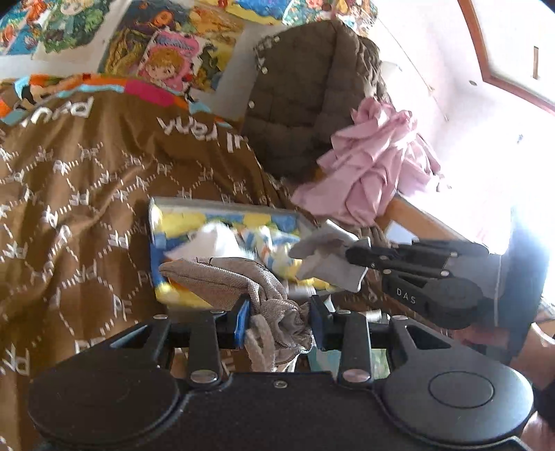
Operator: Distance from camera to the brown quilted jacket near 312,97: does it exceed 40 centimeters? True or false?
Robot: True
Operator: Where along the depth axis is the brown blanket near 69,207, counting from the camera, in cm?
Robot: The depth is 28.2 centimeters.
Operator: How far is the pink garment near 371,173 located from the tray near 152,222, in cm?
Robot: Around 52.5 centimeters.
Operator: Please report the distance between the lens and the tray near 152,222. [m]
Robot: Around 0.374 meters.
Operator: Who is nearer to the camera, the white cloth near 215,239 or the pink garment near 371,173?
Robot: Going with the white cloth.
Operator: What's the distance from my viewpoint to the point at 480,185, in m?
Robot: 2.160 meters or so.
